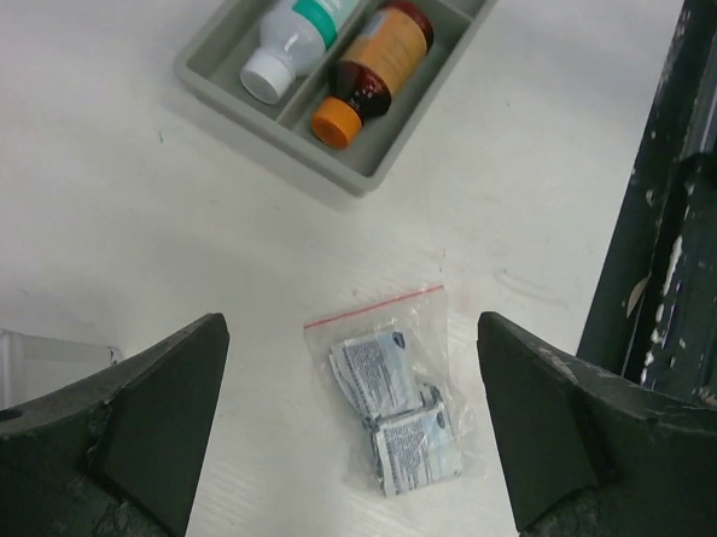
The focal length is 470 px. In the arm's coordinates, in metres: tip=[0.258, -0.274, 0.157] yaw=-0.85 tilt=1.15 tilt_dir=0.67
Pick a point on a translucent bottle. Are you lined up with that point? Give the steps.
Translucent bottle: at (305, 21)
Going straight down, the gripper lands at: (325, 356)
Error right in the picture ≈ -0.017 m
Error up in the picture ≈ 0.196 m
Picture right, in the arm's axes = (cos(yaw), sin(yaw)) = (cos(-0.85), sin(-0.85)) = (0.660, -0.751)
Picture up, in the arm's axes = (-sin(yaw), cos(yaw)) = (0.751, 0.660)
Move = error right × picture right + error up × picture up = -0.017 × (0.660, -0.751) + 0.196 × (0.751, 0.660) = (0.136, 0.142) m
Goal = tip + move = (0.258, -0.274) + (0.136, 0.142) = (0.394, -0.132) m
Distance to move = √(0.136² + 0.142²) = 0.197 m
Lined up (within 0.02 m)? 0.197 ≥ 0.02, so no
